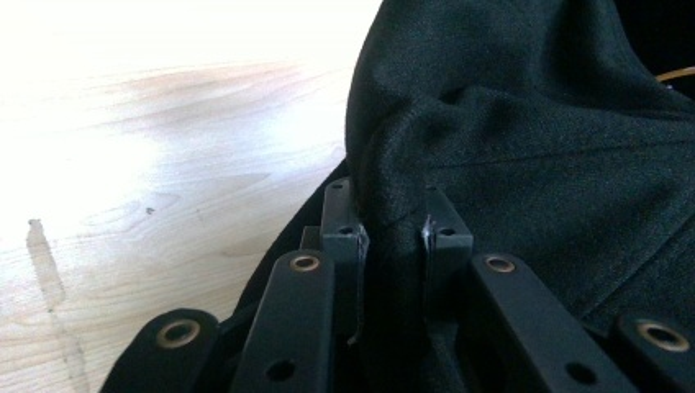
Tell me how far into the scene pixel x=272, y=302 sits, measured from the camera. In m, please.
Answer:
0.06 metres
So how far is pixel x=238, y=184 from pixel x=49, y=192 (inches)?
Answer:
5 inches
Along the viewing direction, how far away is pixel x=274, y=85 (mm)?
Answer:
324 millimetres
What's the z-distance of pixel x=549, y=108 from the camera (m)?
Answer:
0.17 metres
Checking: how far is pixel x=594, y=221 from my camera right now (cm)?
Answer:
16 centimetres
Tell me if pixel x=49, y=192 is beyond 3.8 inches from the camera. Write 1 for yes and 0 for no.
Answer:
1
